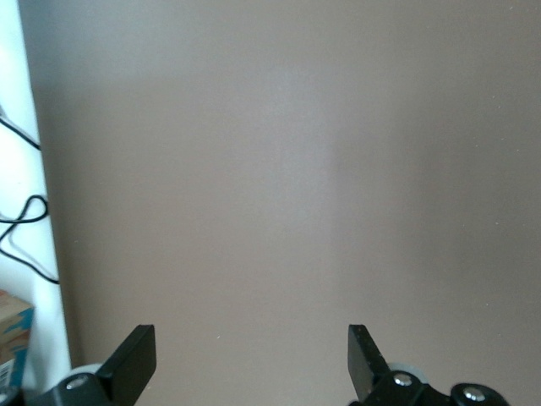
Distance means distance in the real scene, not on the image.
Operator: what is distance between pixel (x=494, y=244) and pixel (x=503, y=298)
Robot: Somewhere around 6.8 centimeters.
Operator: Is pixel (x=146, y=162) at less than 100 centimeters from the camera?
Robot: yes
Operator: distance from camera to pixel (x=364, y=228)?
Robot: Its depth is about 41.9 centimeters.
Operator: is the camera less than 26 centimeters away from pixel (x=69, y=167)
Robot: no
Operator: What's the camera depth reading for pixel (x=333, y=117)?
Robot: Looks like 40.7 centimeters.
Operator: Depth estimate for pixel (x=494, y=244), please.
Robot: 38.8 centimeters.
